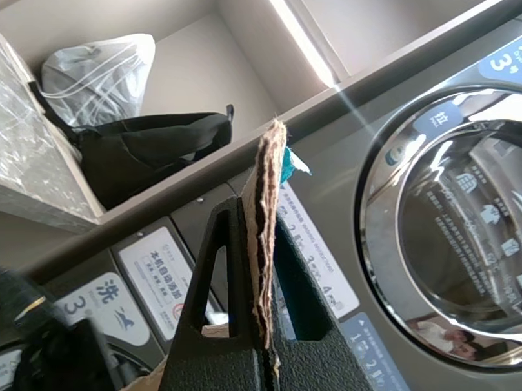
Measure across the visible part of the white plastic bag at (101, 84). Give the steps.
True span ≈ 19.7 cm
Edges: (93, 42), (109, 121)
Span in the image = √((109 − 93)² + (121 − 42)²) = 81 px
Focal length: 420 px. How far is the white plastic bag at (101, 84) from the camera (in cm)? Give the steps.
Distance from the camera = focal length × true span / span in the image = 420 × 19.7 / 81 = 102.1 cm
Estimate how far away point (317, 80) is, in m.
0.783
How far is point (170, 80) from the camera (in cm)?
107.8
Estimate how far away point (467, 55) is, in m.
0.751
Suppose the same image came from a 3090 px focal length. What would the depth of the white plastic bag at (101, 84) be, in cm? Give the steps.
Distance from the camera = focal length × true span / span in the image = 3090 × 19.7 / 81 = 751.5 cm
